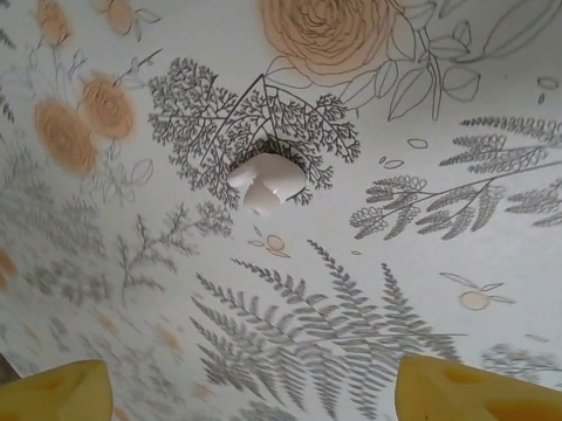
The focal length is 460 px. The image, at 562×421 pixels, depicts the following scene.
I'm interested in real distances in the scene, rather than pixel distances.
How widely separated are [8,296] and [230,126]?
1.020ft

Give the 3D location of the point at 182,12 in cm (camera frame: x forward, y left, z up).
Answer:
(14.6, 3.2, 6.5)

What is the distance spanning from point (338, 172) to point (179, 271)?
0.111 m

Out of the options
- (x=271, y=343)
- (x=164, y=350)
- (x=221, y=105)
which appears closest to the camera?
(x=221, y=105)

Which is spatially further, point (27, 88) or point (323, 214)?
point (27, 88)

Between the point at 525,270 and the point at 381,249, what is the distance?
0.142 ft

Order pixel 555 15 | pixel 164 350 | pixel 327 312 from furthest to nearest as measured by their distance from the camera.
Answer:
pixel 164 350 > pixel 327 312 > pixel 555 15

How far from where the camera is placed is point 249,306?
21.5 centimetres

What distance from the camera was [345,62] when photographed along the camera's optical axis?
13.1 cm

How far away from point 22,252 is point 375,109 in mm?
276

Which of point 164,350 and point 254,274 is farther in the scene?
point 164,350

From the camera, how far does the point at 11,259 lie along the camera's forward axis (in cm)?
32.4

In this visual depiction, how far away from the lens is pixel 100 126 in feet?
0.645

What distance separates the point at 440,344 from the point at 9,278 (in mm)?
322

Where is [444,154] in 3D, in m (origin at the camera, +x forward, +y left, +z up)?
(0.133, -0.046, 0.016)

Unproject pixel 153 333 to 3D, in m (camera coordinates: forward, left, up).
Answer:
(0.276, 0.078, -0.076)

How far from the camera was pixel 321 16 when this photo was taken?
5.01 inches

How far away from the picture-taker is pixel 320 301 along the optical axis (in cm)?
19.0

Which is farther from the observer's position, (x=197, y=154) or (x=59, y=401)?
(x=197, y=154)

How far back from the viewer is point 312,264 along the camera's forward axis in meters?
0.181

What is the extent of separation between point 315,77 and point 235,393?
19.7 cm

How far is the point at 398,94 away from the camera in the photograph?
0.129m

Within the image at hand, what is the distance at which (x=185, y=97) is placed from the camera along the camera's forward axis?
6.49 inches
